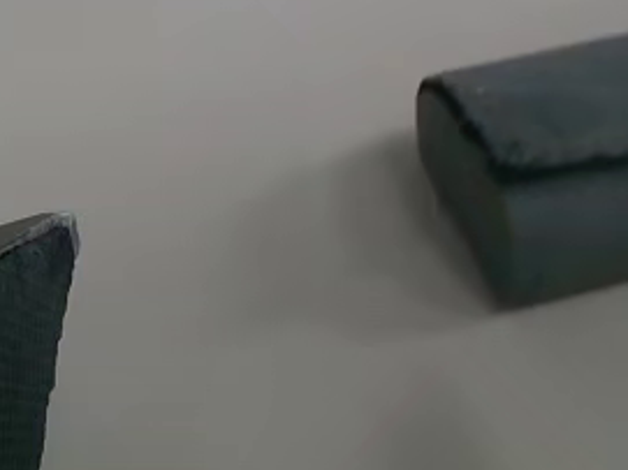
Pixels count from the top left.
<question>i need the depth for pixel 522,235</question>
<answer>0.18 m from the camera.</answer>
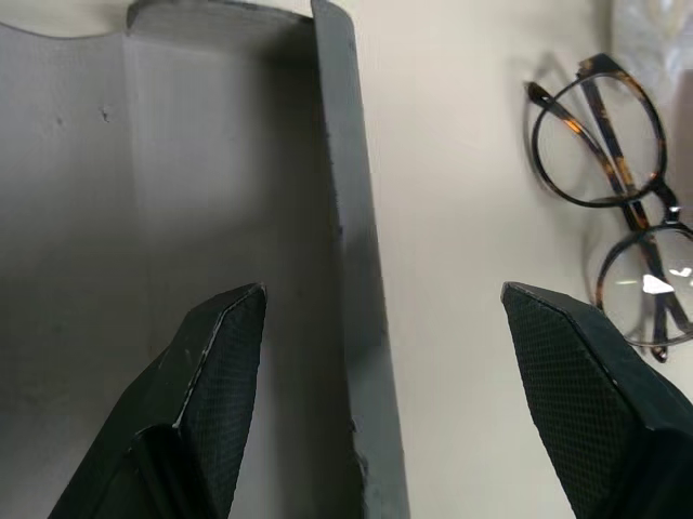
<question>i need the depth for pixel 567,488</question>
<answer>0.07 m from the camera.</answer>
